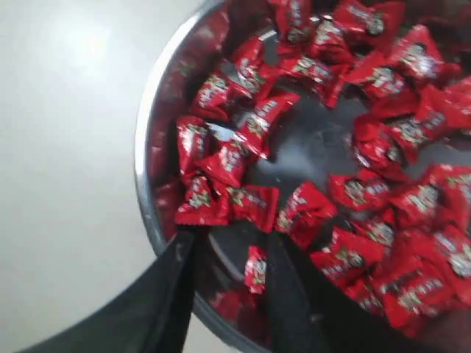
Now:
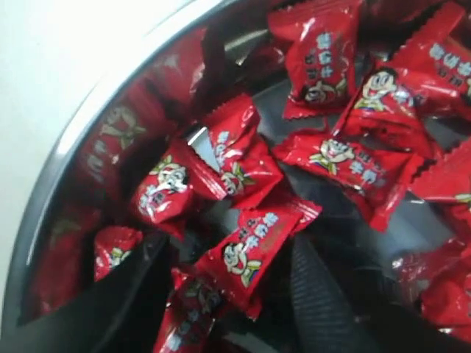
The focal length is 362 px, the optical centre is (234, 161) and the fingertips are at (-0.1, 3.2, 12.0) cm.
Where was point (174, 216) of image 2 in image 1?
[222, 103]
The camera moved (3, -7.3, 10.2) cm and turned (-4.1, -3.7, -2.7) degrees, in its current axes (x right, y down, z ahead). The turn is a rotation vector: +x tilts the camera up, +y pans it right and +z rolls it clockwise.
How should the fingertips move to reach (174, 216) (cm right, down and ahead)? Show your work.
In image 1: (222, 103)
Lens distortion: small
Corrected for the turn = (222, 103) rotated by (4.1, 3.7, 2.7) degrees = (249, 76)
Parallax in y = 76 − 216 = -140 px
Pixels from centre = 76 − 161 = -85 px
Depth = (focal length × move down − pixels from centre × move ahead) / parallax = (362 × (-7.3) − (-85) × 10.2) / (-140) = (-2642.6 − (-867)) / (-140) = -1775.6 / (-140) = 12.7 cm
Right of the camera = (x − centre x) × depth / focal length = (174 − 234) × 12.7 / 362 = -2.1 cm
Down from the camera = (y − centre y) × depth / focal length = (216 − 161) × 12.7 / 362 = 1.9 cm
From the fingertips = (right, down, depth) − fingertips = (-2.1, 1.9, 12.7) − (-0.1, 3.2, 12.0) = (-2.0, -1.3, 0.7) cm
Would closing now pinch that exact spot? maybe
